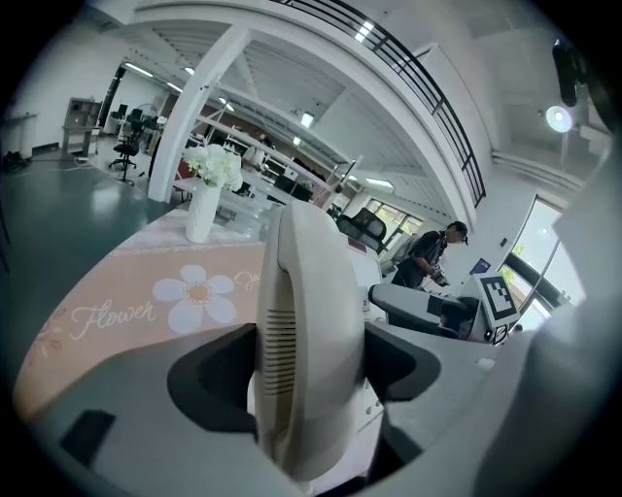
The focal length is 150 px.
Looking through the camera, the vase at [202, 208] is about 32.3cm away.
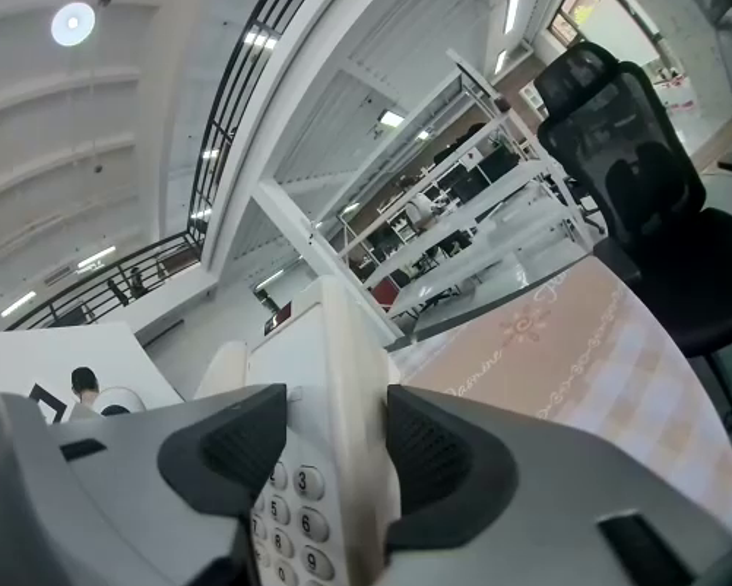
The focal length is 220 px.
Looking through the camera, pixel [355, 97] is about 216.0cm away.
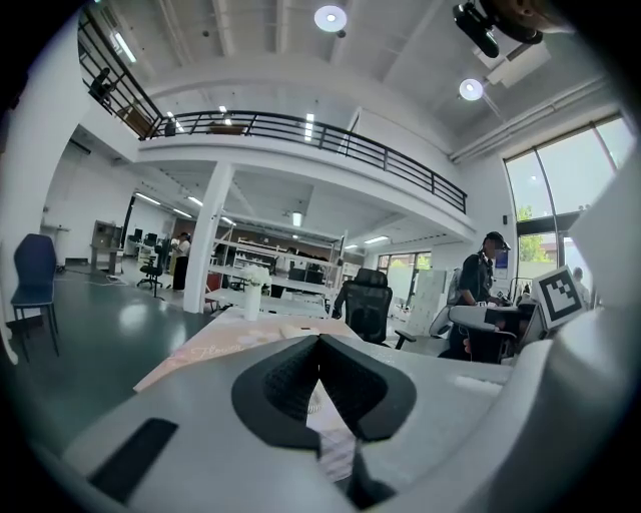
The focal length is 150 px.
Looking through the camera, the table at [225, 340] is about 44.3cm away.
